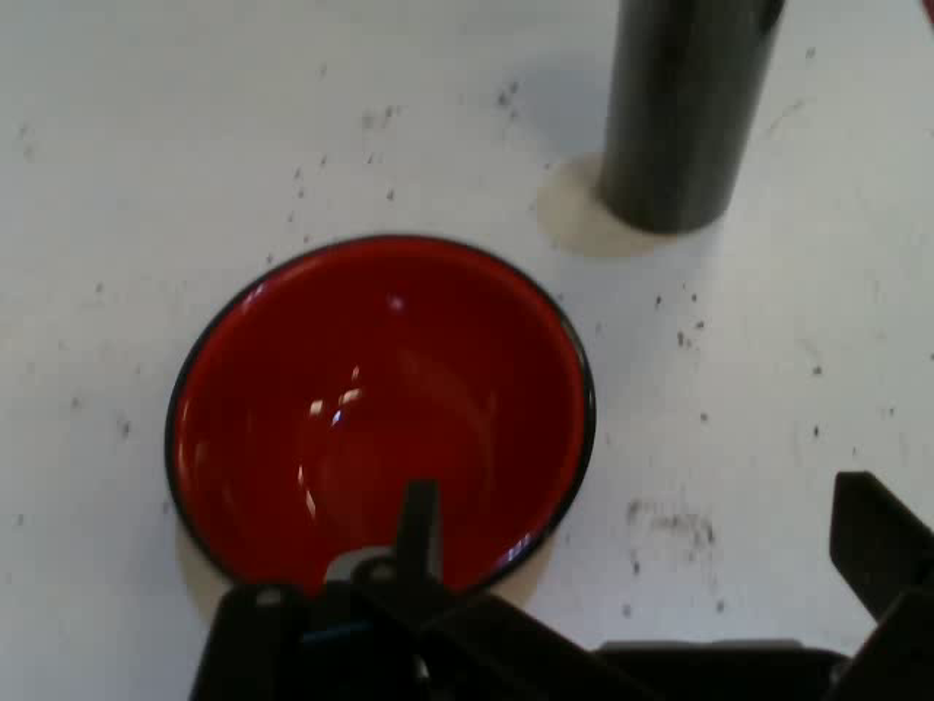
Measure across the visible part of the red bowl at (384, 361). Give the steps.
Real size ≈ 15.7 cm
Edges: (167, 417), (594, 409)
Size in pixels = √((594 - 167)² + (417 - 409)²) = 427 px
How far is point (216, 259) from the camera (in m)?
0.440
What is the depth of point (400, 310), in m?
0.374
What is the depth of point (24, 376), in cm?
41.0
